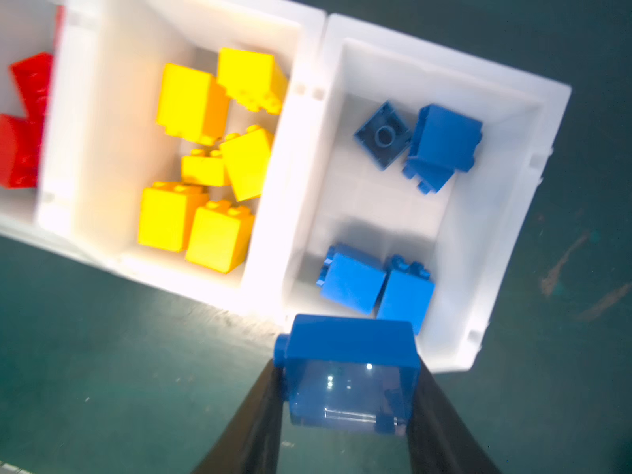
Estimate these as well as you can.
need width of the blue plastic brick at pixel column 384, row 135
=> approx. 3.1 centimetres
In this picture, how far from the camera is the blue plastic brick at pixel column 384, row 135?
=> approx. 18.9 centimetres
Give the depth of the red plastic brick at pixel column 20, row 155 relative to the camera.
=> approx. 19.4 centimetres
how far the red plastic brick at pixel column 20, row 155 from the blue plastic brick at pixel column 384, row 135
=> approx. 26.6 centimetres
